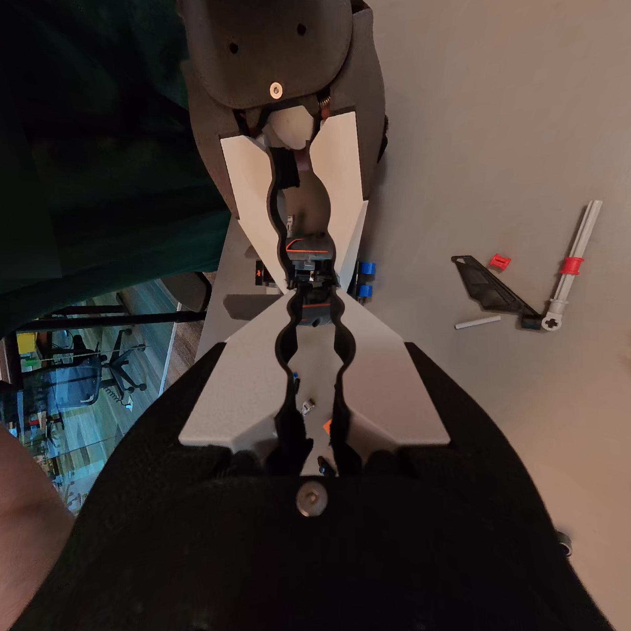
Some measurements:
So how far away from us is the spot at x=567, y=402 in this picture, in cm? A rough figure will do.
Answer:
around 14 centimetres
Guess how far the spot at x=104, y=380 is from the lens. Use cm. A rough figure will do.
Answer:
around 294 centimetres
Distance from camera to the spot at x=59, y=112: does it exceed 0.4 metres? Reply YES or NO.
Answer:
NO
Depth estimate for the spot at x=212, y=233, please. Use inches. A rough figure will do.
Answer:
around 13 inches
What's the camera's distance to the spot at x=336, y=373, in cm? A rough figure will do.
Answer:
around 23 centimetres
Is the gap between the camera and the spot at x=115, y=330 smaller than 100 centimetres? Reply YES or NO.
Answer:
NO
